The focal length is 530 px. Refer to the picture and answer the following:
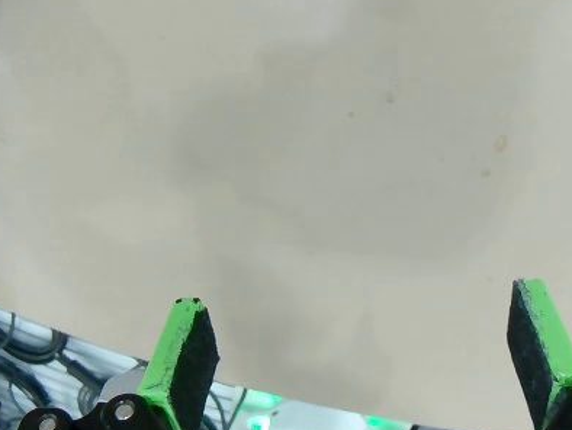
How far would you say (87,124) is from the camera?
0.349m

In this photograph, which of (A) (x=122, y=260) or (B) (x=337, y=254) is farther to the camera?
(A) (x=122, y=260)

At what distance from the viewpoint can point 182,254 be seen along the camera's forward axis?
0.391 metres

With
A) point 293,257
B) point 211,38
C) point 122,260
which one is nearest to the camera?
point 211,38

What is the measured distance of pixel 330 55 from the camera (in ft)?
0.991

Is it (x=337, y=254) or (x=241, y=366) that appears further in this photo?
(x=241, y=366)

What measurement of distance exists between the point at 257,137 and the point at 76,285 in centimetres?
21.6

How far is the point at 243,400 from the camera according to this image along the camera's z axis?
0.671 m

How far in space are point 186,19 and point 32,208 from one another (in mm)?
204

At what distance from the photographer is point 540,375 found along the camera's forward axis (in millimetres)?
98

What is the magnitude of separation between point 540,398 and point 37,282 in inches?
17.16

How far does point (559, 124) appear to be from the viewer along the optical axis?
11.77 inches

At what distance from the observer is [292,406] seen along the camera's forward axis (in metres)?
0.636

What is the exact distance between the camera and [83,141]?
35.6 centimetres

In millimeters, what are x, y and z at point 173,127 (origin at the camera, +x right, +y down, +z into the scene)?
(-75, -57, 340)

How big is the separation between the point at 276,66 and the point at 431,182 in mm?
124

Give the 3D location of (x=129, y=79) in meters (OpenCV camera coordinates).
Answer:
(-0.104, -0.087, 0.328)

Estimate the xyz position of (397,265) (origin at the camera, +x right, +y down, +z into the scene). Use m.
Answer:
(0.078, 0.036, 0.368)

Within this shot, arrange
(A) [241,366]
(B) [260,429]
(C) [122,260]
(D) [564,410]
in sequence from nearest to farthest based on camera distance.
(D) [564,410]
(C) [122,260]
(A) [241,366]
(B) [260,429]

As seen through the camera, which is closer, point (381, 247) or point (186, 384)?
point (186, 384)

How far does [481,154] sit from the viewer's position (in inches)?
12.52

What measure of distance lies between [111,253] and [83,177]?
65mm

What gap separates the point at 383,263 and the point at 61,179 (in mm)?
247
